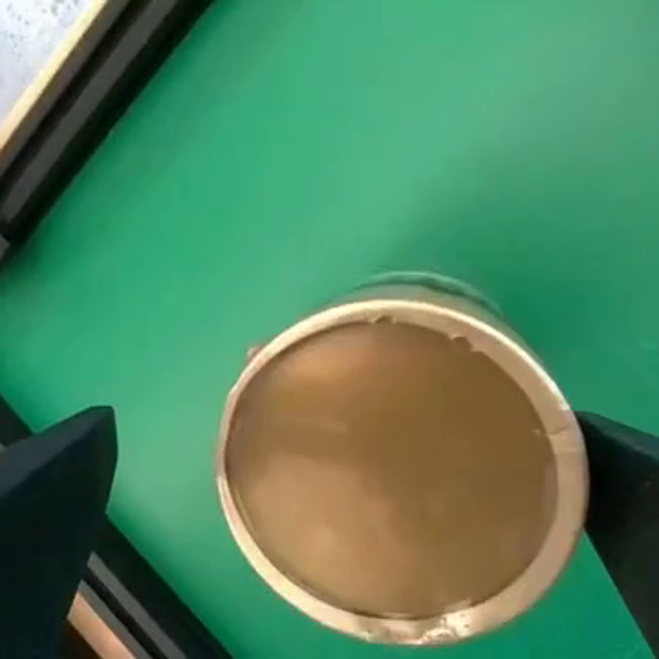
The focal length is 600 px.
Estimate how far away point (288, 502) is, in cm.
9.8
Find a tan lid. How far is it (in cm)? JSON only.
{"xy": [568, 440], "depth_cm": 8.6}
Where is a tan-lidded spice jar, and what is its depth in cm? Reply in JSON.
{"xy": [403, 480], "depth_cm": 9.3}
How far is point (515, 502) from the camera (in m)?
0.090
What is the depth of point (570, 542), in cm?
8.8
